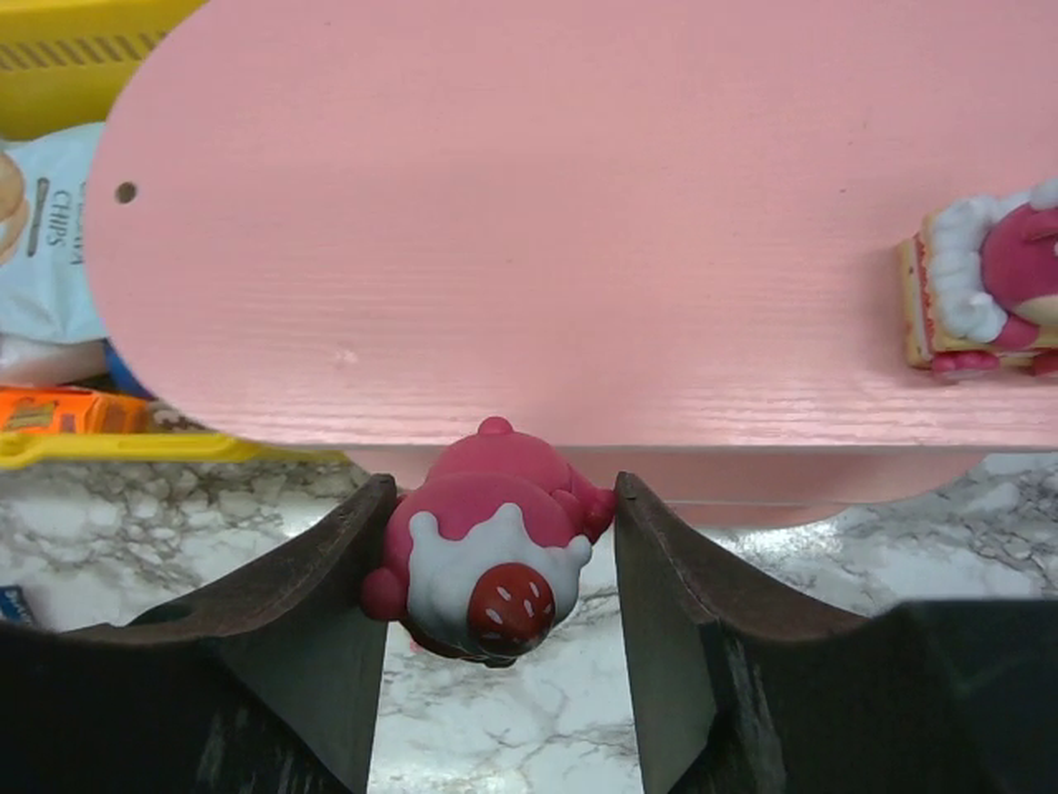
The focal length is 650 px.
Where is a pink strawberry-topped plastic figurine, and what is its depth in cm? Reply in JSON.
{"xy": [486, 550], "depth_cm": 11.0}
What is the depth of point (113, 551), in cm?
58.7
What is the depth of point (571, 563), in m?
0.116
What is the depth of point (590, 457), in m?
0.202
